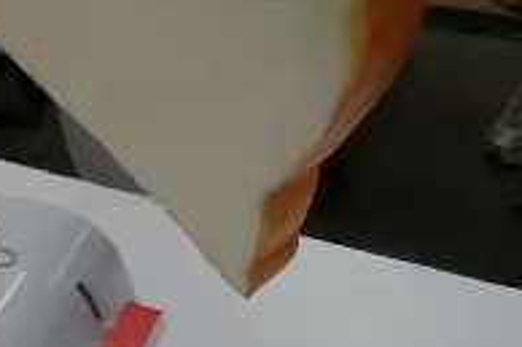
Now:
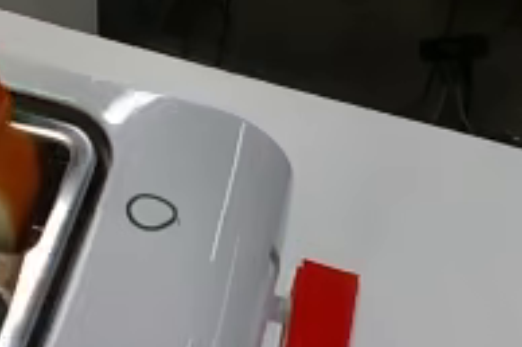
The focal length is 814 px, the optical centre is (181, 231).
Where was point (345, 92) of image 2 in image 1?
[482, 263]
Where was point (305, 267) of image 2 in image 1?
[128, 305]
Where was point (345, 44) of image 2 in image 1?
[483, 219]
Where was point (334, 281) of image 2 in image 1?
[140, 313]
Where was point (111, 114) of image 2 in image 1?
[2, 211]
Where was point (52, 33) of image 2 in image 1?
[109, 198]
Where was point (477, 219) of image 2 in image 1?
[417, 329]
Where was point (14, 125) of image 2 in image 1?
out of view
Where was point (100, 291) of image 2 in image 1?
out of view
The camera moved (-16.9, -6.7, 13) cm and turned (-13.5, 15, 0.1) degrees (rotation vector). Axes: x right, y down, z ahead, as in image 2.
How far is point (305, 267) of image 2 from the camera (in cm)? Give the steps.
Match in image 1: (128, 305)
Lens distortion: small
With the camera's turn undone = (128, 305) rotated by (13.5, -15, -0.1) degrees = (-97, 110)
Disparity in x = -97 - 305 = -402 px
Pixels from centre = -97 - 181 = -278 px
Depth = (focal length * move right - pixels from centre * move ahead) / disparity = (814 * (-16.9) - (-278) * 13) / (-402) = (-13756.6 - (-3614)) / (-402) = -10142.6 / (-402) = 25.2 cm
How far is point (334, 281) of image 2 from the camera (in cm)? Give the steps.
Match in image 1: (140, 313)
Lens distortion: small
With the camera's turn undone = (140, 313) rotated by (13.5, -15, -0.1) degrees = (-83, 119)
Disparity in x = -83 - 334 = -417 px
Pixels from centre = -83 - 181 = -264 px
Depth = (focal length * move right - pixels from centre * move ahead) / disparity = (814 * (-16.9) - (-264) * 13) / (-417) = (-13756.6 - (-3432)) / (-417) = -10324.6 / (-417) = 24.8 cm
